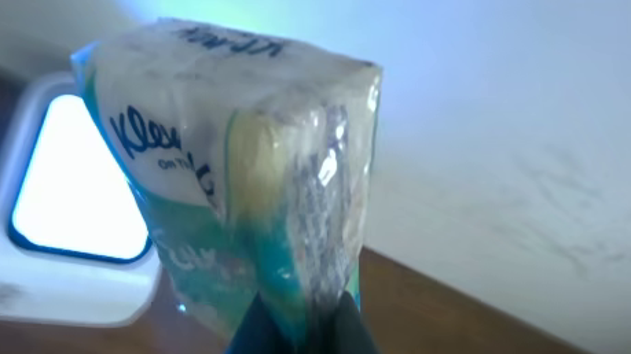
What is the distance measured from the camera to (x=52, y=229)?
222 mm

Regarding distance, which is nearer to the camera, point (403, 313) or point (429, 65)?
point (429, 65)

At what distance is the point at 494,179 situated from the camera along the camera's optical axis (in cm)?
32.1

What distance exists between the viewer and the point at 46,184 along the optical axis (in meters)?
0.223

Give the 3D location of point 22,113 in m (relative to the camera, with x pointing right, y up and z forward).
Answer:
(-0.150, 0.033, 0.220)

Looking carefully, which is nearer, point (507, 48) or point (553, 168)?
point (507, 48)

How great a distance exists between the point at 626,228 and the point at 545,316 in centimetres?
21.9

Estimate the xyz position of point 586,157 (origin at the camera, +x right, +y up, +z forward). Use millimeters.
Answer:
(173, 13, 288)

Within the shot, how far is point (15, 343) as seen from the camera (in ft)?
0.827

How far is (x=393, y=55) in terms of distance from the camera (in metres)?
0.240

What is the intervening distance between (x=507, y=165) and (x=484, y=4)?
13.2 centimetres

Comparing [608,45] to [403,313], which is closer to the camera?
[608,45]

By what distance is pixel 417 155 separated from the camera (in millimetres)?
311

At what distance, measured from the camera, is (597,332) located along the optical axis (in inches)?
21.61

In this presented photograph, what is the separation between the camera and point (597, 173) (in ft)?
0.984

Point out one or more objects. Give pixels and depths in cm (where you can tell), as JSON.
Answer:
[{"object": "scanner", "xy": [58, 236], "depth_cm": 22.3}, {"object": "tissue pack", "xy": [237, 154]}]

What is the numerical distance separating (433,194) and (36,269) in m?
0.265

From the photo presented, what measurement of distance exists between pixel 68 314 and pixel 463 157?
10.24 inches
